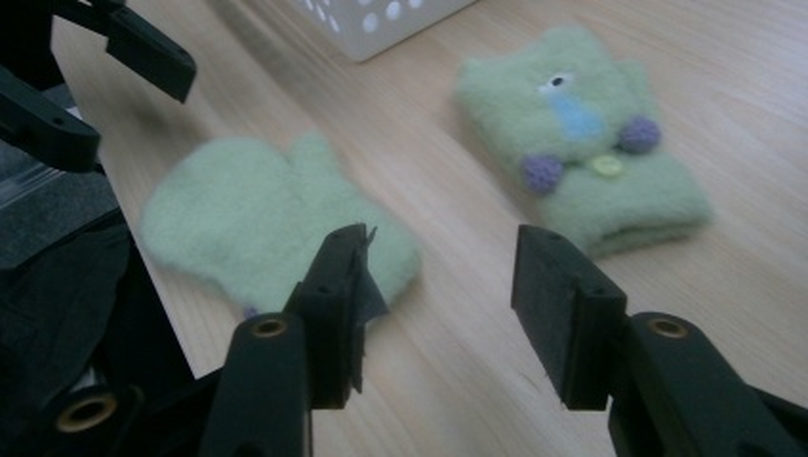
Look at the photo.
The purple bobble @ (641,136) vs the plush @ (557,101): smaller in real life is the purple bobble.
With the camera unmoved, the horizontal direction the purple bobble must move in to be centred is left.
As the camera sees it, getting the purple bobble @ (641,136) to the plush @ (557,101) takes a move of 2.9 cm to the left, 1.7 cm up and 1.1 cm forward.
